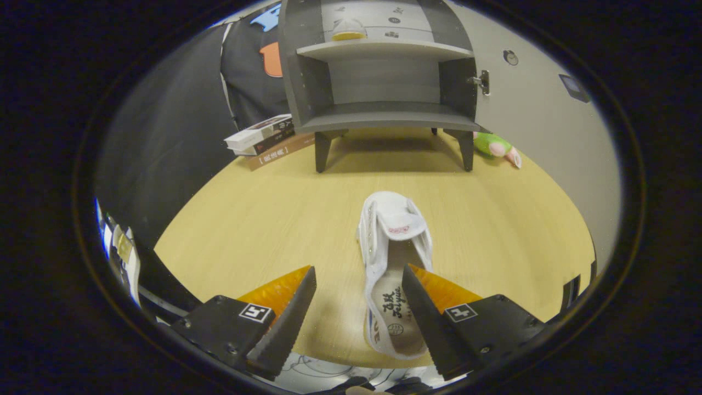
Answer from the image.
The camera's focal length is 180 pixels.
the surface at (284,310) range from camera: 76 mm
nearer item, the wooden table seen at (263,219) vs the grey shoe cabinet seen at (384,77): The wooden table
the surface at (283,288) camera depth: 101 mm
